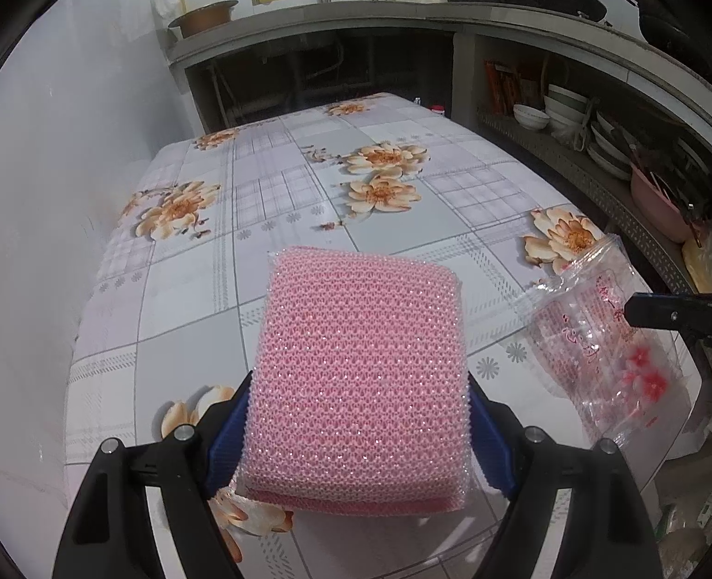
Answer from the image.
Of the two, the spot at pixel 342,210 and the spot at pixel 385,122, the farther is the spot at pixel 385,122.
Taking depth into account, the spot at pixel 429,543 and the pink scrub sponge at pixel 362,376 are 10.0 cm apart.
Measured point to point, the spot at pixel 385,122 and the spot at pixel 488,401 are 45.1 cm apart.
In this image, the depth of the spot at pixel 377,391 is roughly 8.8 cm.
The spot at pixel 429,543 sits 9.4 cm from the camera.
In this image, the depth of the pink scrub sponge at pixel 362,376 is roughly 9.0 cm.
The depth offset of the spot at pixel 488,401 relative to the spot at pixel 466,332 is -8.2 cm.
